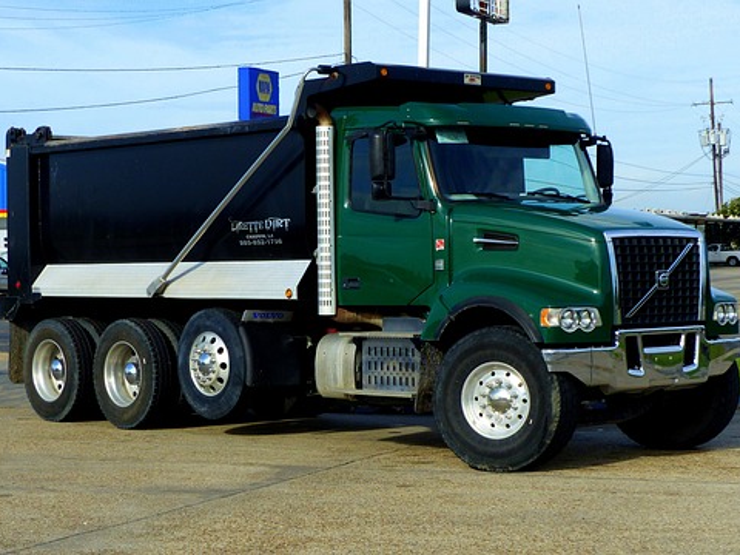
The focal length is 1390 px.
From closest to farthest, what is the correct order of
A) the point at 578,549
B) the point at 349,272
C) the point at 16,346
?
the point at 578,549
the point at 349,272
the point at 16,346

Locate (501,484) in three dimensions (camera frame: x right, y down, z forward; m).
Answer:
(0.92, 1.45, 9.76)

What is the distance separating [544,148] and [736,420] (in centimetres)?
367

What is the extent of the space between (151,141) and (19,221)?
2408 mm

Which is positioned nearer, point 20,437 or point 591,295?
point 591,295

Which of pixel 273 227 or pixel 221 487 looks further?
pixel 273 227

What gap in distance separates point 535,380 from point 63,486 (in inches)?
137

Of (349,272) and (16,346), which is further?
(16,346)

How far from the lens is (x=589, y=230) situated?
10.4 m

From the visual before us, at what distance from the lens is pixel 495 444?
34.0 ft

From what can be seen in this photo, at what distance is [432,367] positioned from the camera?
1122cm

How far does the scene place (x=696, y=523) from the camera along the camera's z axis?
8.07 metres

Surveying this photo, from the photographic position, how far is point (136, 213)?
45.5ft

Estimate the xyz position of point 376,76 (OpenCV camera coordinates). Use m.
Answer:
(0.06, -1.69, 11.70)

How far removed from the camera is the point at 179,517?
8666mm

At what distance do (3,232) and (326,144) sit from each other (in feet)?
185

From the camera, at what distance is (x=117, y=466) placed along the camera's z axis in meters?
11.0

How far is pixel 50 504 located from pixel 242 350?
3.35m

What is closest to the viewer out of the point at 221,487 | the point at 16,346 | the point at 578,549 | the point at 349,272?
the point at 578,549

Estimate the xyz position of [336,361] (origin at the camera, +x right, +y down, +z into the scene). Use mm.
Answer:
(-283, 719, 11909)

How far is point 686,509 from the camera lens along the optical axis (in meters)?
8.55

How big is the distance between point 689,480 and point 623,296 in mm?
1486

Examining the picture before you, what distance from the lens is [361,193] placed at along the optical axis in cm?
1177
